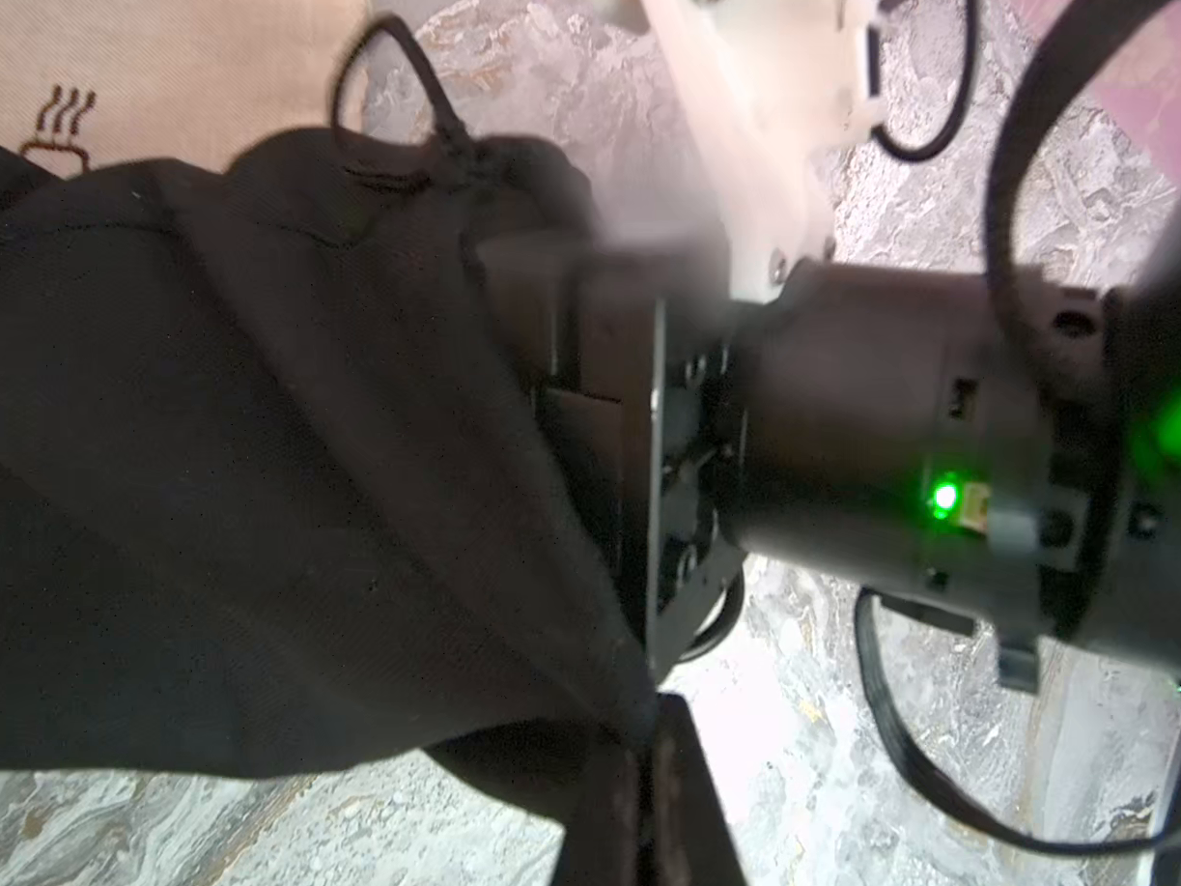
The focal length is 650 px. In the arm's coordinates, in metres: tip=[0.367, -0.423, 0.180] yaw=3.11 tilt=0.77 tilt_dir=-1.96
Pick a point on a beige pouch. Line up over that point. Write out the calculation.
Beige pouch: pixel (98, 46)
Spot straight below the gripper: (507, 606)
Gap right in the image ≈ -0.156 m
Gap up in the image ≈ 0.185 m
Image right, in the arm's axes = (cos(yaw), sin(yaw)) = (cos(3.11), sin(3.11)) = (-1.000, 0.032)
Image up, in the arm's axes = (-sin(yaw), cos(yaw)) = (-0.032, -1.000)
Move = gap right × image right + gap up × image up = -0.156 × (-1.000, 0.032) + 0.185 × (-0.032, -1.000) = (0.150, -0.190) m
Goal = tip + move = (0.367, -0.423) + (0.150, -0.190) = (0.517, -0.613) m
Distance to move = √(0.150² + (-0.190)²) = 0.242 m
Already lined up (within 0.02 m)? 0.242 ≥ 0.02, so no
